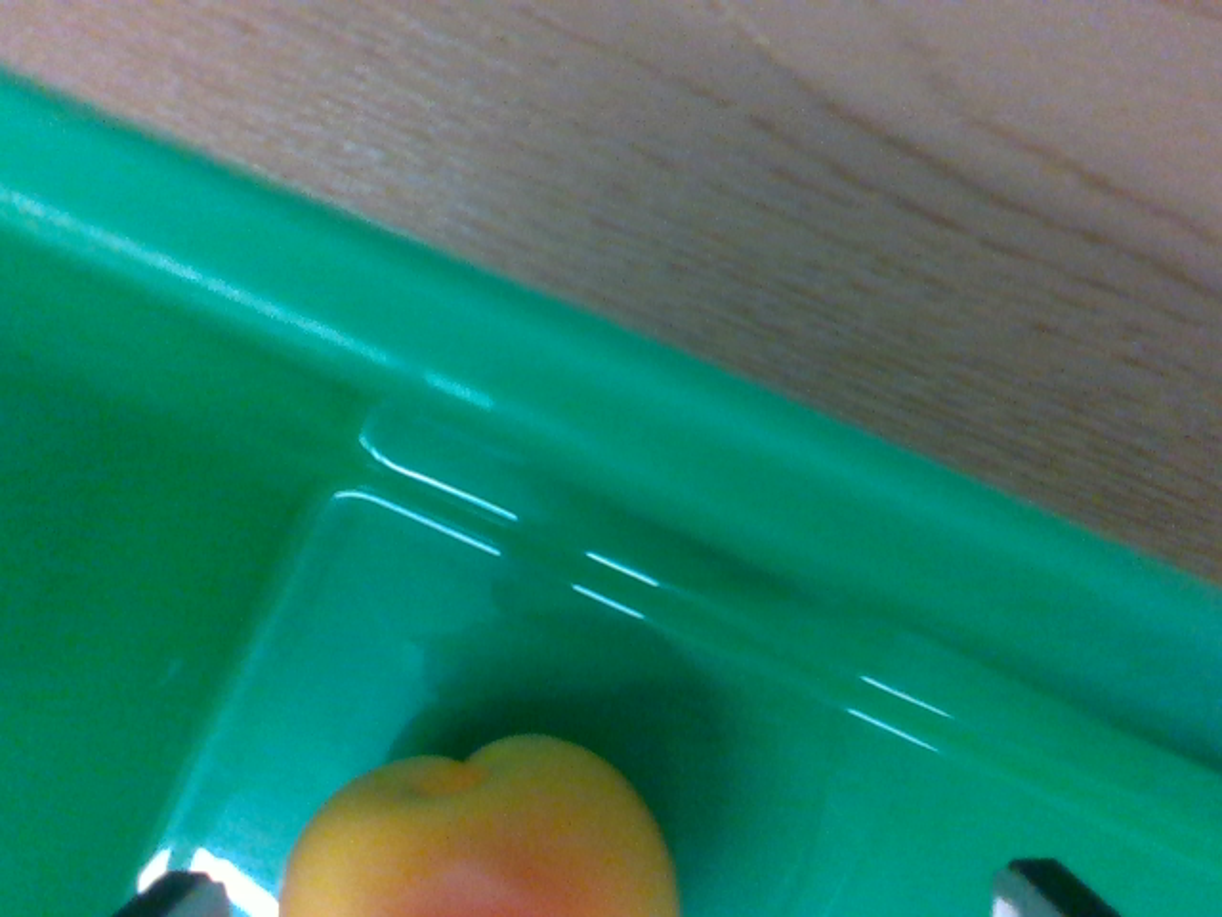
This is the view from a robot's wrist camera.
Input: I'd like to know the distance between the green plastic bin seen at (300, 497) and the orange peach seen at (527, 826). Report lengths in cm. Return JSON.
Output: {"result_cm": 7.9}
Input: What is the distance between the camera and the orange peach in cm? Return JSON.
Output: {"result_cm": 17.2}
